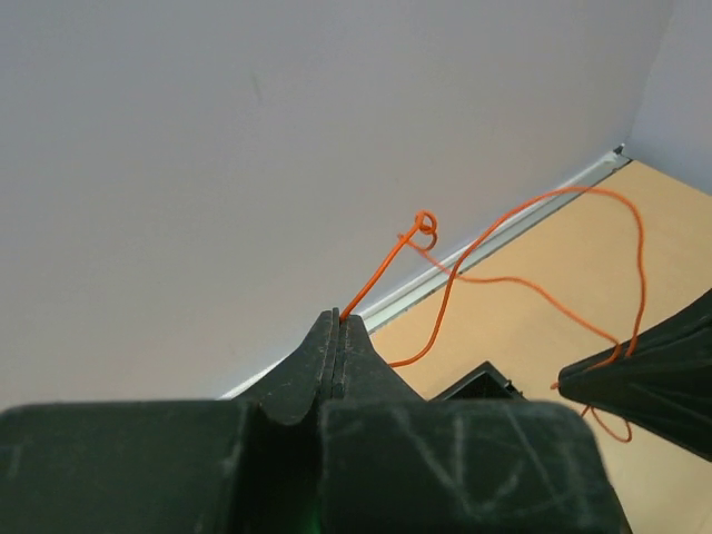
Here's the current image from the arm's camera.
[INFO] point x=539, y=433 depth value: 33 mm
[INFO] point-to-point distance point x=474, y=67–point x=79, y=47: 335 mm
[INFO] est. distance point x=375, y=199 to point x=270, y=85: 174 mm
[INFO] sensor-to-point x=270, y=85 distance: 331 mm
[INFO] point x=474, y=67 observed depth: 426 mm
[INFO] sensor-to-point x=79, y=47 distance: 256 mm
